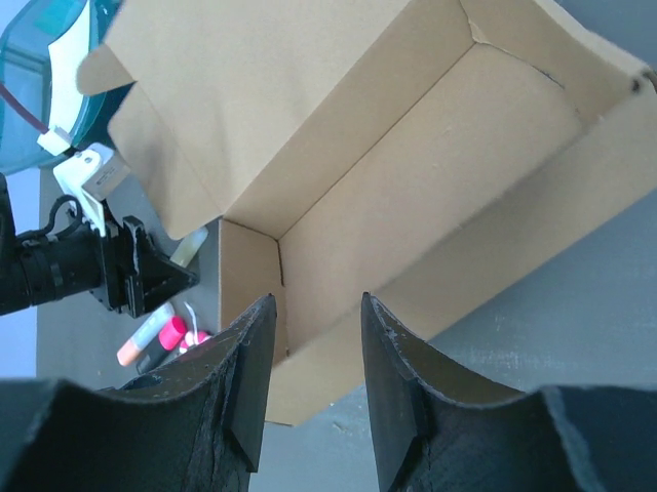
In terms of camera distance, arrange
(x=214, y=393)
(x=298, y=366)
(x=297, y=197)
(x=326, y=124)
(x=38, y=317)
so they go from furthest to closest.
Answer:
1. (x=38, y=317)
2. (x=297, y=197)
3. (x=326, y=124)
4. (x=298, y=366)
5. (x=214, y=393)

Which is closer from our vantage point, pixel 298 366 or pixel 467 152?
pixel 298 366

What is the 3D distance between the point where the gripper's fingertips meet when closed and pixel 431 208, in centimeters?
17.8

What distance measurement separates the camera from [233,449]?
0.08m

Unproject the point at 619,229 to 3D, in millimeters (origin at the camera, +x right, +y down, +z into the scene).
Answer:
(175, -12, 239)

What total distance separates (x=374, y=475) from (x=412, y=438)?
0.30m

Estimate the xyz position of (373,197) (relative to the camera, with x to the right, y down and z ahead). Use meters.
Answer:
(0.037, -0.043, 0.332)

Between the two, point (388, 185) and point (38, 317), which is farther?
point (38, 317)

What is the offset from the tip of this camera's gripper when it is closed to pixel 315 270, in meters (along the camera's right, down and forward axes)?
(-0.008, -0.002, 0.209)

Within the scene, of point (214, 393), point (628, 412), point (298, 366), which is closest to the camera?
point (628, 412)

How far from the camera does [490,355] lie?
0.906 ft

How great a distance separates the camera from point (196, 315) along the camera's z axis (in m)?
0.46

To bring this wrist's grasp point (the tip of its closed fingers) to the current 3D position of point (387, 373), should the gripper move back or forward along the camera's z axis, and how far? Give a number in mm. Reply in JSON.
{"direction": "back", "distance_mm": 57}

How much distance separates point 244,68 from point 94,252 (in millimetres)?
213

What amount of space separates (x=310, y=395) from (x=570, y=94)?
10.15 inches

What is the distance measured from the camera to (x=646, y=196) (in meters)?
0.23

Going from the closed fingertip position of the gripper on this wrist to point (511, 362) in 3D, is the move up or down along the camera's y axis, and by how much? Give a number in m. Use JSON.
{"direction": "down", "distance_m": 0.056}

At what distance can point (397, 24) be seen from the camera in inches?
10.34

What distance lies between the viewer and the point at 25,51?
27.62 inches

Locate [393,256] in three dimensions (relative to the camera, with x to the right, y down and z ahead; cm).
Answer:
(5.1, 0.6, 31.3)

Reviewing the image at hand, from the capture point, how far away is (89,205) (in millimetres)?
347

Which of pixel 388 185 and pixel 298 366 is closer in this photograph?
pixel 298 366

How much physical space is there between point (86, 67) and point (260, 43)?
0.585 feet

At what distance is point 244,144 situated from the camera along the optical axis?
32.0cm

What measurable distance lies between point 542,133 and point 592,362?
14.6 centimetres

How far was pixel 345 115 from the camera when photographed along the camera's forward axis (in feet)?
1.00

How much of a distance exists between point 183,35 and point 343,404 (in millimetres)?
328
